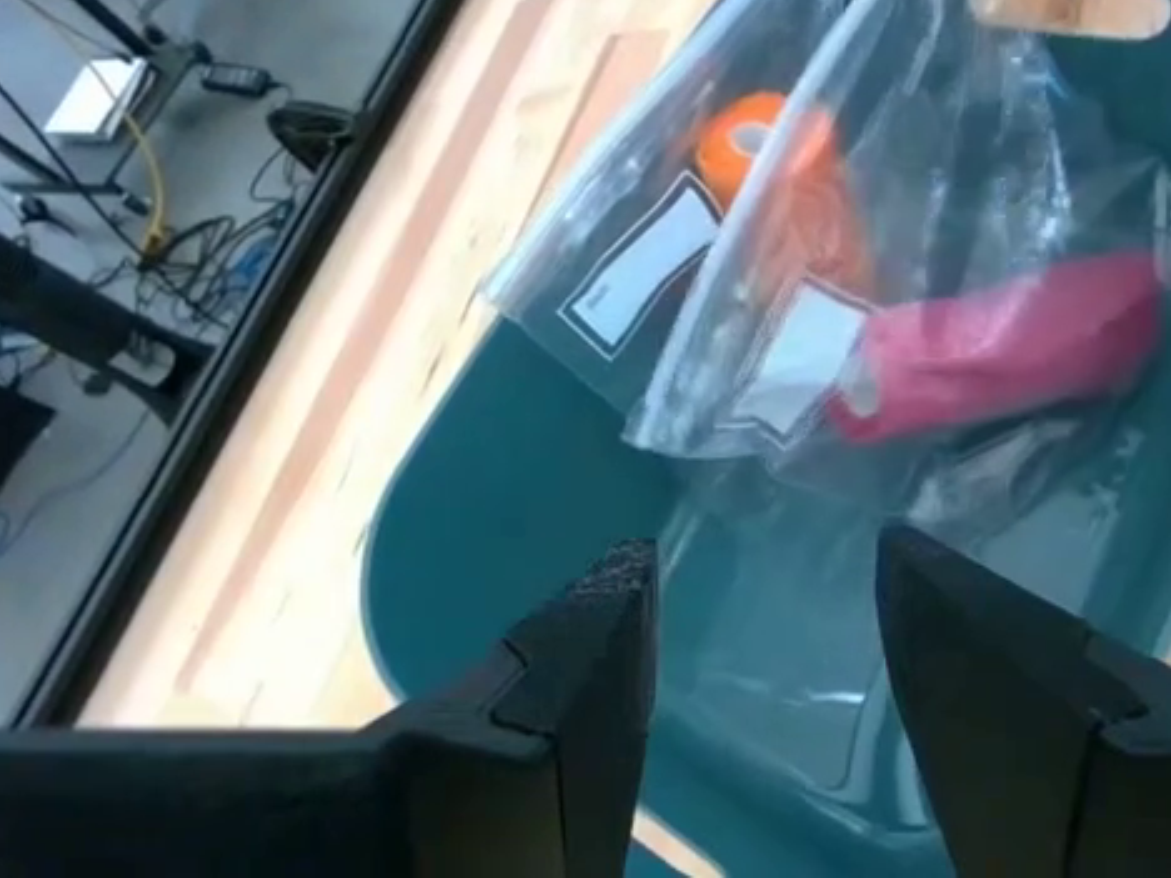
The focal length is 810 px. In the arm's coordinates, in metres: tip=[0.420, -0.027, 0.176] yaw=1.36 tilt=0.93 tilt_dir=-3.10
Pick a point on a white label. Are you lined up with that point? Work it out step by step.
White label: at (661, 248)
Where the gripper would land if lowered straight down: (902, 770)
Offset right in the image ≈ -0.039 m
Offset up in the image ≈ 0.122 m
Image right, in the arm's axes = (cos(yaw), sin(yaw)) = (cos(1.36), sin(1.36)) = (0.209, 0.978)
Image up, in the arm's axes = (-sin(yaw), cos(yaw)) = (-0.978, 0.209)
Move = offset right × image right + offset up × image up = -0.039 × (0.209, 0.978) + 0.122 × (-0.978, 0.209) = (-0.127, -0.013) m
Target = tip + move = (0.420, -0.027) + (-0.127, -0.013) = (0.293, -0.040) m
Distance to move = √((-0.127)² + (-0.013)²) = 0.128 m
Lined up (within 0.02 m)? 0.128 ≥ 0.02, so no
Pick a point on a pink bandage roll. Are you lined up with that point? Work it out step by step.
Pink bandage roll: at (1039, 341)
Where the gripper would land if lowered straight down: (902, 770)
Offset right in the image ≈ 0.060 m
Offset up in the image ≈ 0.107 m
Image right, in the arm's axes = (cos(yaw), sin(yaw)) = (cos(1.36), sin(1.36)) = (0.209, 0.978)
Image up, in the arm's axes = (-sin(yaw), cos(yaw)) = (-0.978, 0.209)
Move = offset right × image right + offset up × image up = 0.060 × (0.209, 0.978) + 0.107 × (-0.978, 0.209) = (-0.092, 0.081) m
Target = tip + move = (0.420, -0.027) + (-0.092, 0.081) = (0.328, 0.054) m
Distance to move = √((-0.092)² + 0.081²) = 0.123 m
Lined up (within 0.02 m)? 0.123 ≥ 0.02, so no
